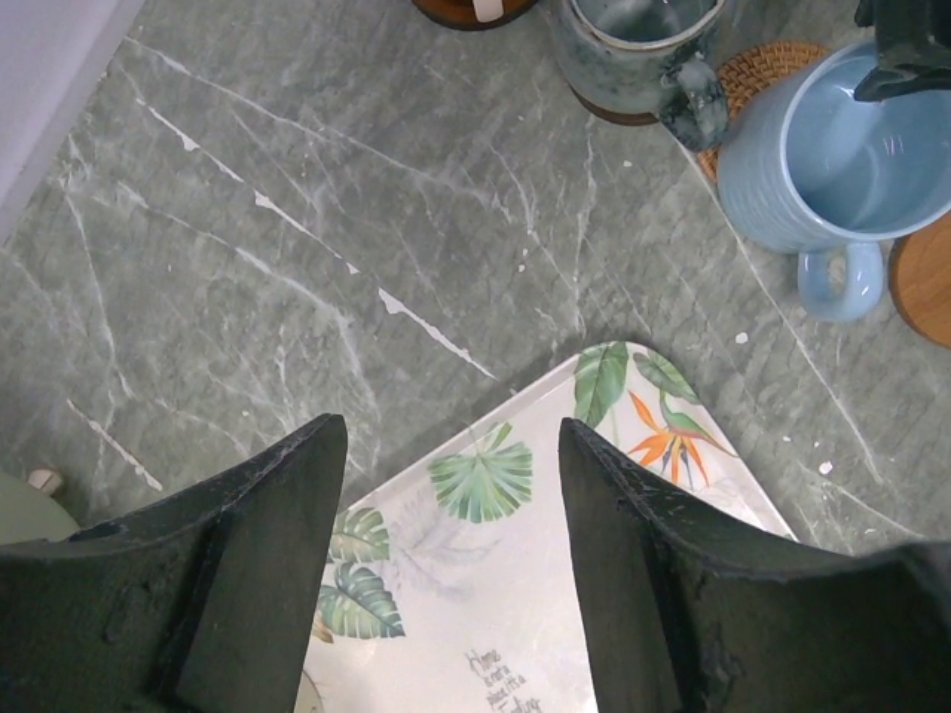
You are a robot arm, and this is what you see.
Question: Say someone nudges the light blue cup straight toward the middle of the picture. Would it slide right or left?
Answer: left

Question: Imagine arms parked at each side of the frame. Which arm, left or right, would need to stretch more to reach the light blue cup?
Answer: left

